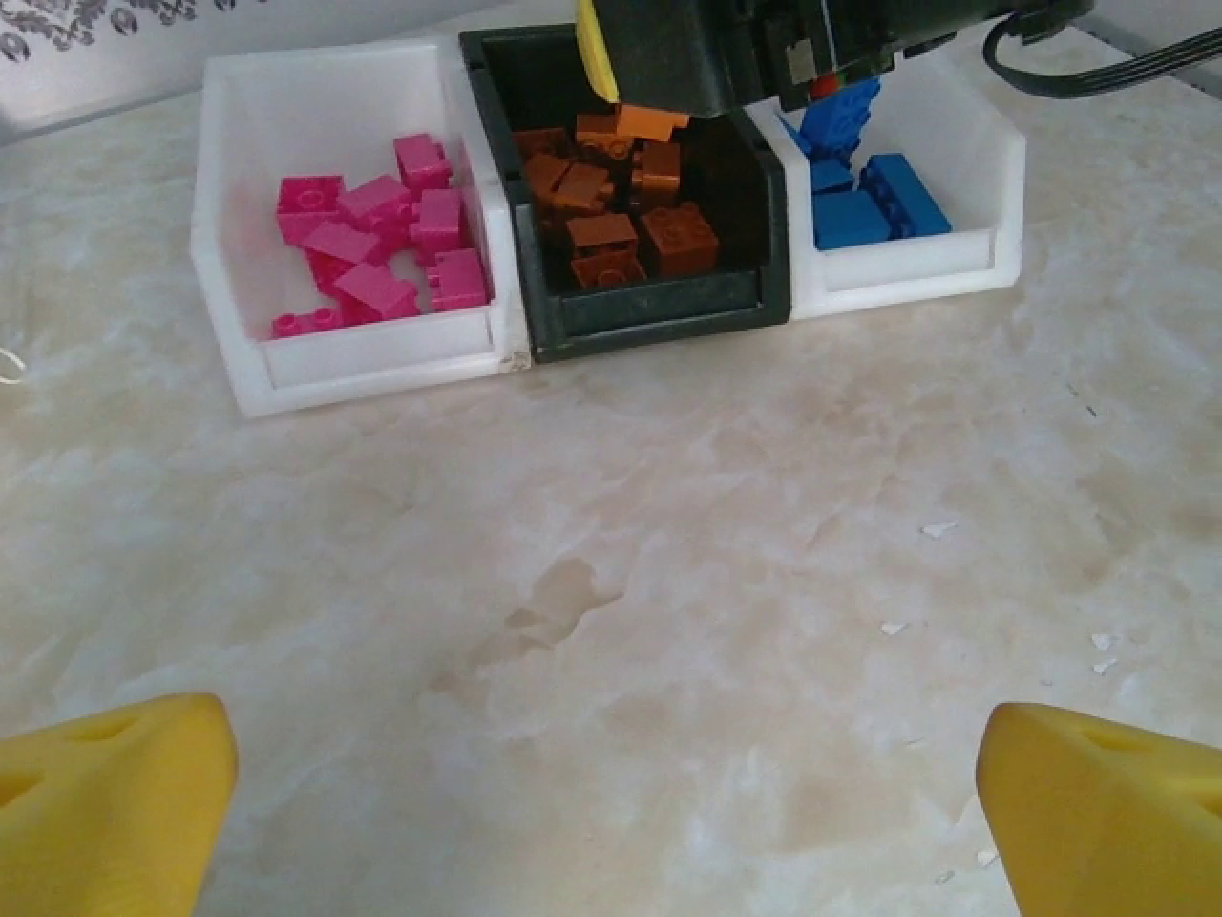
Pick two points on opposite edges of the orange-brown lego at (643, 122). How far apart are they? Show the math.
Physical size ≈ 2.9 cm
Endpoints: (618, 119), (674, 127)
Size in the image = √((674 - 618)² + (127 - 119)²) = 57 px
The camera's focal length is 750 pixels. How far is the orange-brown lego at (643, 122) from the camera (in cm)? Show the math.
Depth = focal length · physical size / size in the image = 750 · 2.9 / 57 = 38.2 cm
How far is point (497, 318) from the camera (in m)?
0.312
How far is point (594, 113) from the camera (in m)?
0.420
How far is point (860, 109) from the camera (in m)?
0.404
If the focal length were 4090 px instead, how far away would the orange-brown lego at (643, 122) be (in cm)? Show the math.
Depth = focal length · physical size / size in the image = 4090 · 2.9 / 57 = 208.1 cm
